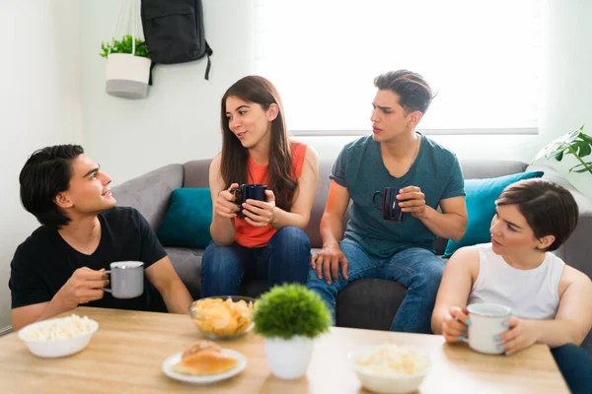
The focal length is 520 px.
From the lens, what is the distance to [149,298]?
5.81 feet

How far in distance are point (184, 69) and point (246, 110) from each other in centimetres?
140

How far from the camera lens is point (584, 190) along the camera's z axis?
269 centimetres

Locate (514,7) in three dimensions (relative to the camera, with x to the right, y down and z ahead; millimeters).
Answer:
(1124, -977, 2691)

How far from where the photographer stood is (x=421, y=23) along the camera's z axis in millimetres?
2812

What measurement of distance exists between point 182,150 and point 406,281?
6.28ft

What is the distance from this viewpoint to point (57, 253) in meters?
1.59

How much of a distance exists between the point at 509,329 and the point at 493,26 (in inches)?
82.3

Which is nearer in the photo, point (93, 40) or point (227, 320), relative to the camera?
point (227, 320)

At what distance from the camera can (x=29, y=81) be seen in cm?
295

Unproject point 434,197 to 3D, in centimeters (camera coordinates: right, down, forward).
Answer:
(53, 0, 199)

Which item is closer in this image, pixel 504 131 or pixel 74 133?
pixel 504 131

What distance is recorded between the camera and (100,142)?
3.45 m

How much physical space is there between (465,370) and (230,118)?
1.33m

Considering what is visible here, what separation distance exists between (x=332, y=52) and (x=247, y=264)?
4.96 ft

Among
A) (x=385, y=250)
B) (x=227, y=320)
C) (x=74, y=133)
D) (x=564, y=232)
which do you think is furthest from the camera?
(x=74, y=133)

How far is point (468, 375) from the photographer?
997 mm

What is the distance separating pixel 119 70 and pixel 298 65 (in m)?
1.03

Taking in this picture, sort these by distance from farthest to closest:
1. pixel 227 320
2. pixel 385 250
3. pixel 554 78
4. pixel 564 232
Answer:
pixel 554 78 → pixel 385 250 → pixel 564 232 → pixel 227 320

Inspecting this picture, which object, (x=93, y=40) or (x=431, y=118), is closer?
(x=431, y=118)

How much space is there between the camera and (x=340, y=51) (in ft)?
9.69

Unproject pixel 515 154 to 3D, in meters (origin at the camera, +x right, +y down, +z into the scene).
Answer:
(1.15, -0.23, 2.75)

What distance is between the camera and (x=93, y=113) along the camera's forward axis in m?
3.44
